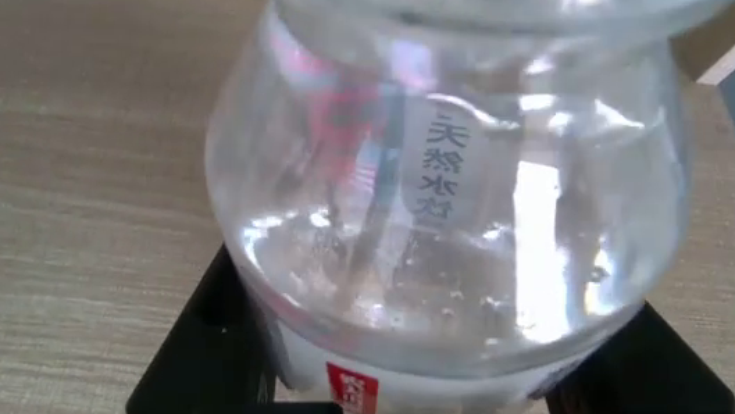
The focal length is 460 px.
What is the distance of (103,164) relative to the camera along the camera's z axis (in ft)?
0.747

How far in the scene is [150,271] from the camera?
0.208m

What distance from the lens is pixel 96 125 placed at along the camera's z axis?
9.33 inches

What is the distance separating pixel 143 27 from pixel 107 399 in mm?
210

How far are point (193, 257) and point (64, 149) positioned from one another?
93 mm

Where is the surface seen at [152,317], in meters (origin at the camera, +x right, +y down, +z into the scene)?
(-0.096, 0.049, 0.199)

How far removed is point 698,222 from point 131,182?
0.311 metres

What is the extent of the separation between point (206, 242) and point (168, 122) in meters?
0.075

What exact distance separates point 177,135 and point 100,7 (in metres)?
0.107

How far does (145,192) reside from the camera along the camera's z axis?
0.225m

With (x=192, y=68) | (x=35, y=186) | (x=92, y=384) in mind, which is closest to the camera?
(x=92, y=384)

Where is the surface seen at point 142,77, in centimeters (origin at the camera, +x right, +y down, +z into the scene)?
(-12.9, -7.5, 25.4)

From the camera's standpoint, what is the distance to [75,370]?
18.4cm

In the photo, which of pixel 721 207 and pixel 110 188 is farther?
pixel 721 207

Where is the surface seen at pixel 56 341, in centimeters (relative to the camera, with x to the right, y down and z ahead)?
(-13.4, 5.8, 18.8)

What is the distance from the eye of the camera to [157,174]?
23.0cm

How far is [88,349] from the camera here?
0.619ft

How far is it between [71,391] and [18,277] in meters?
0.059

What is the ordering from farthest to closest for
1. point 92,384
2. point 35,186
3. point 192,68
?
point 192,68
point 35,186
point 92,384

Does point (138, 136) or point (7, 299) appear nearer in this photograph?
point (7, 299)

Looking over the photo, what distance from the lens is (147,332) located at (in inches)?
7.69

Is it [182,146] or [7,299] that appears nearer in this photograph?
[7,299]

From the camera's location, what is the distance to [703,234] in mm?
258
